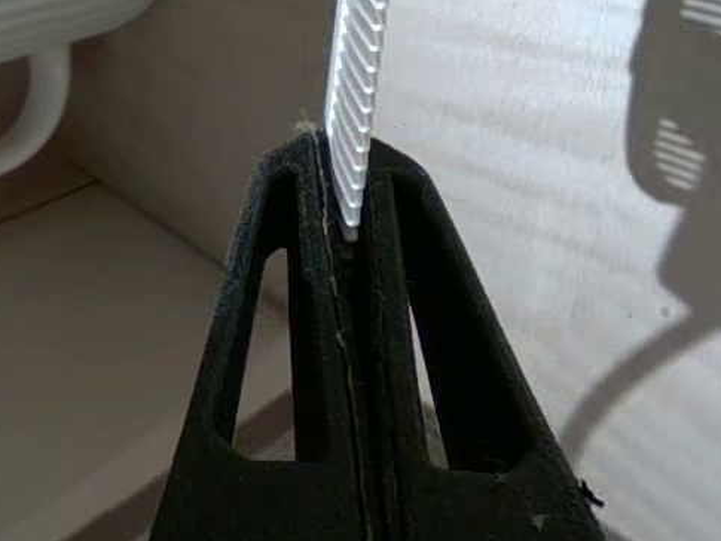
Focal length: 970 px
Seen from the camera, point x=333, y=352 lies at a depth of 99 mm.
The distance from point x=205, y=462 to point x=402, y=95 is 173 mm.
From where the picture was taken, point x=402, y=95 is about 245 mm away.
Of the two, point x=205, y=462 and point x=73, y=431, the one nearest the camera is point x=205, y=462.
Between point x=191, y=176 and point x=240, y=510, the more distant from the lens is point x=191, y=176.
